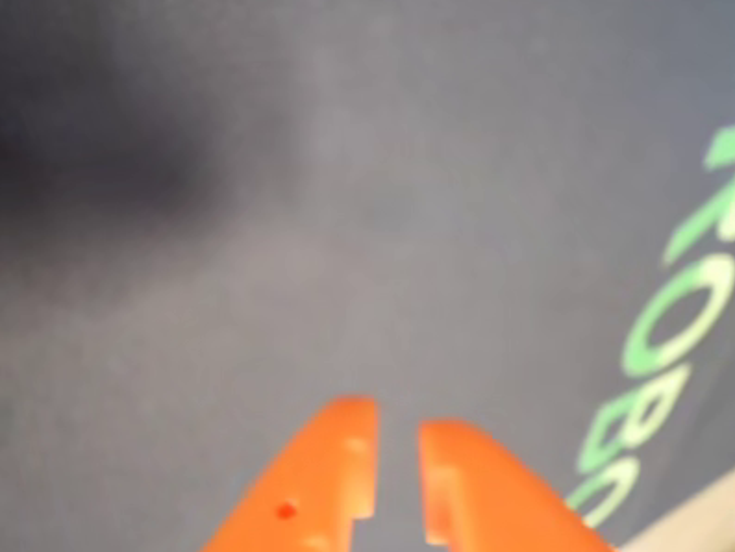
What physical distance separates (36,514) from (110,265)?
0.091 m

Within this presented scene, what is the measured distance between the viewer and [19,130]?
0.098m

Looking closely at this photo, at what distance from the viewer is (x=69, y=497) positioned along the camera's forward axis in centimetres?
15.4

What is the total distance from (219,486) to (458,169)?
0.151 m

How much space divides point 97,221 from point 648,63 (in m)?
0.211

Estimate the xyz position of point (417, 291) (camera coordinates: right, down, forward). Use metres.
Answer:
(0.020, 0.006, 0.183)

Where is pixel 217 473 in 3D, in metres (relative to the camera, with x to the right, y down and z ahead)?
(-0.057, 0.074, 0.180)

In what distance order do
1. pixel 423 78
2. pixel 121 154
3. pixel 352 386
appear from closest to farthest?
pixel 121 154
pixel 423 78
pixel 352 386

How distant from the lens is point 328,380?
184 mm

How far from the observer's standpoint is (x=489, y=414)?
25.3 cm

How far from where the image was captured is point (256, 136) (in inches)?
4.87

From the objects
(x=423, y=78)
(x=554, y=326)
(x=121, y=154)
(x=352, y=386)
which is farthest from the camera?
(x=554, y=326)

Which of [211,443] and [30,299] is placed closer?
[30,299]

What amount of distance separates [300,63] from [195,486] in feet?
0.508

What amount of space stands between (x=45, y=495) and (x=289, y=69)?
0.498 ft

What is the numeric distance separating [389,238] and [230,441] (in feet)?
0.314

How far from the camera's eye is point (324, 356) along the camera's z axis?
0.177m

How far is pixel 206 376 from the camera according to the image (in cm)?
15.6

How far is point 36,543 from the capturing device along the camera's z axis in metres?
0.157

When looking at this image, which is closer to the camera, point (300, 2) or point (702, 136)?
point (300, 2)

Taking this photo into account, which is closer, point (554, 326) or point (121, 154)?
point (121, 154)

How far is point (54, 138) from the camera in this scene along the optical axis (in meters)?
0.102

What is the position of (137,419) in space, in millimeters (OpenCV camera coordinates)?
(-74, 46, 152)
